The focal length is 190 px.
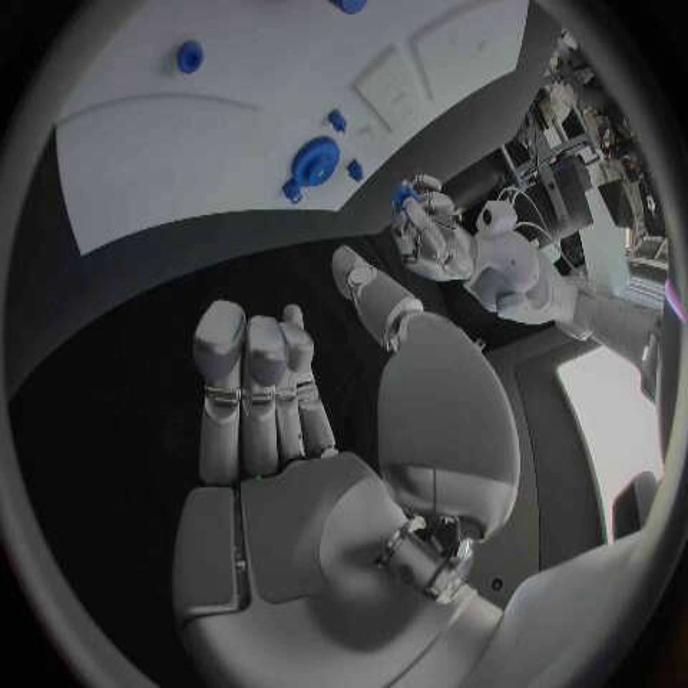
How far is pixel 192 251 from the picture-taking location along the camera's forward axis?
19.8cm

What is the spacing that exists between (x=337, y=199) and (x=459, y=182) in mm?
1335

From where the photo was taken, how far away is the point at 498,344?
7.432 feet

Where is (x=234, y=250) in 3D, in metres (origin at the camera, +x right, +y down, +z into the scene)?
(-0.166, -0.120, 0.269)

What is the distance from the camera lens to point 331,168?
0.642 ft

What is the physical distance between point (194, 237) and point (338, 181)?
0.720ft

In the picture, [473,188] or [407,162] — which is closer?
[407,162]

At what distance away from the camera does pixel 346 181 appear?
27.5cm

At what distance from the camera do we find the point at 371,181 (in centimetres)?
32.6

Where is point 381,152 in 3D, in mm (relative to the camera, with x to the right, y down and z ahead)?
(68, -238, 240)

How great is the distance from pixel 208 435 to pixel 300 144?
0.218 meters

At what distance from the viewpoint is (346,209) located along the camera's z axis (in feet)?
1.283

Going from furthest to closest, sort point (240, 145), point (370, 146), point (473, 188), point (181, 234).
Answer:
1. point (473, 188)
2. point (370, 146)
3. point (181, 234)
4. point (240, 145)

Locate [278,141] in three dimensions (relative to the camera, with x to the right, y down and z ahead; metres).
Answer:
(-0.057, -0.154, 0.140)

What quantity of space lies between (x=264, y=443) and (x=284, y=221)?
0.297 m

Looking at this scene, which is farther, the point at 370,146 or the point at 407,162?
the point at 407,162

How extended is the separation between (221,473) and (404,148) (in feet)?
1.335

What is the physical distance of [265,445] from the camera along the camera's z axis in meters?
0.086

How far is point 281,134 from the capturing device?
0.134m

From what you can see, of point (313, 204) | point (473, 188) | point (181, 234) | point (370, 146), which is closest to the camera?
point (181, 234)

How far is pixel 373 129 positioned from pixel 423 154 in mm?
197

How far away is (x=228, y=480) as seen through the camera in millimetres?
74

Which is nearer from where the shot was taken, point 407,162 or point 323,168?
point 323,168
